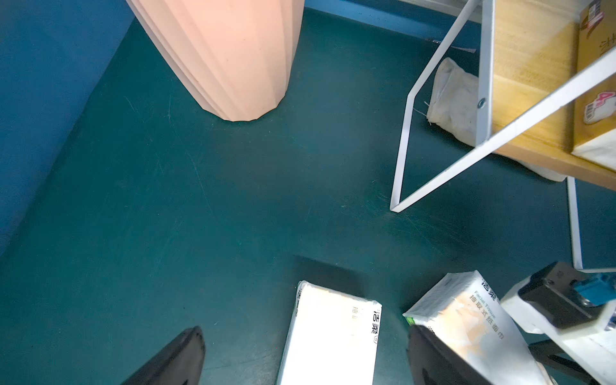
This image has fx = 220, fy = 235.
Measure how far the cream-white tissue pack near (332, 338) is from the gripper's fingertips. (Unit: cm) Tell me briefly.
About 14.2 cm from the cream-white tissue pack near (332, 338).
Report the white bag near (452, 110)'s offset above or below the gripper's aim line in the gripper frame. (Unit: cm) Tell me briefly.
5.6 cm up relative to the gripper axis.
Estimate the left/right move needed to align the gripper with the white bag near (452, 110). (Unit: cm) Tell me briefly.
23.1 cm right, approximately.
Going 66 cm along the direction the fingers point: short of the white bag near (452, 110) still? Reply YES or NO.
NO.
